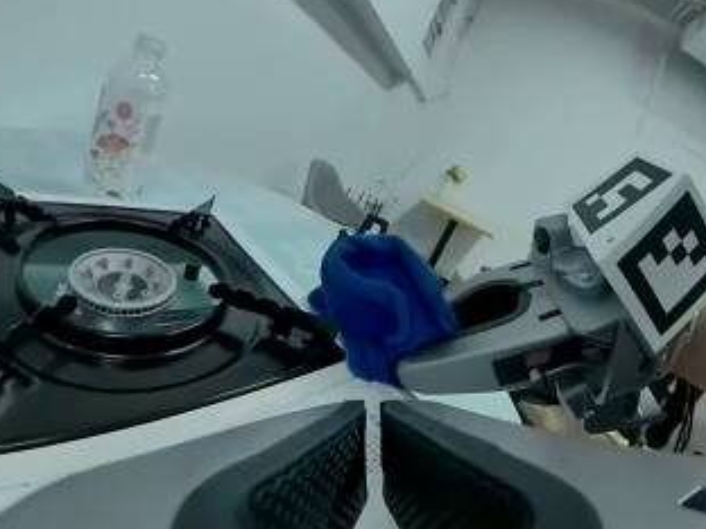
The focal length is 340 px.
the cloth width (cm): 6.6
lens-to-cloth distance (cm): 18.4
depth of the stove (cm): 14.8
